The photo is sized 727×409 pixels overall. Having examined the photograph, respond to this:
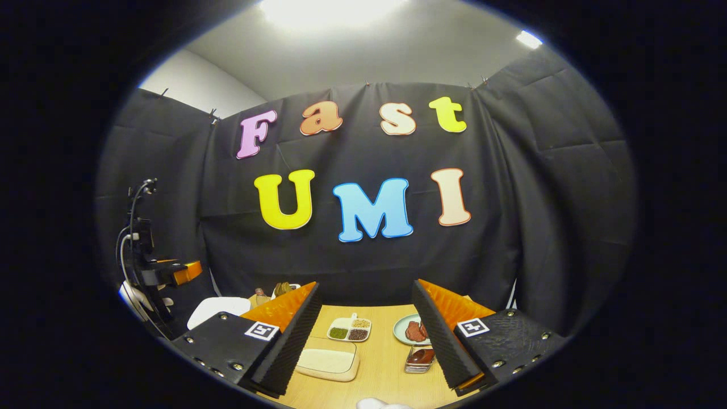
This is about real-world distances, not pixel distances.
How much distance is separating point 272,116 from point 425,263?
4.031ft

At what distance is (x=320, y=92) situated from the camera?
86.5 centimetres

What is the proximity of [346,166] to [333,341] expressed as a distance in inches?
32.83

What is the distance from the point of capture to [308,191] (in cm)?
82.0

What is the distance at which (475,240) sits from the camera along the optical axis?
75.7cm

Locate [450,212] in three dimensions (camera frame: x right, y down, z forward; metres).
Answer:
(0.407, 0.021, 0.799)

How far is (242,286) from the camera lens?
31.82 inches

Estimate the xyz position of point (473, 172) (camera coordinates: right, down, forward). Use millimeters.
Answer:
(561, -209, 804)

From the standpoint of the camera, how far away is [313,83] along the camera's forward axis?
1.579 metres

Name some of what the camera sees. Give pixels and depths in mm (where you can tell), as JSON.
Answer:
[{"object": "chopstick holder", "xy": [282, 288], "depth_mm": 587}, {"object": "wooden table", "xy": [386, 375]}, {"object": "small stacked dish", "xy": [420, 358]}, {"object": "rice cooker", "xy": [218, 309]}]

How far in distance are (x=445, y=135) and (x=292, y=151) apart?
80.8 cm

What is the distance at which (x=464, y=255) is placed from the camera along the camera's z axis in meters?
0.762

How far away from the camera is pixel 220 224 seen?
816 mm

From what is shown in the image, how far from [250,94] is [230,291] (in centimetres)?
259.4

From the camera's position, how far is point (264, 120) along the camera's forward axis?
85.8 centimetres
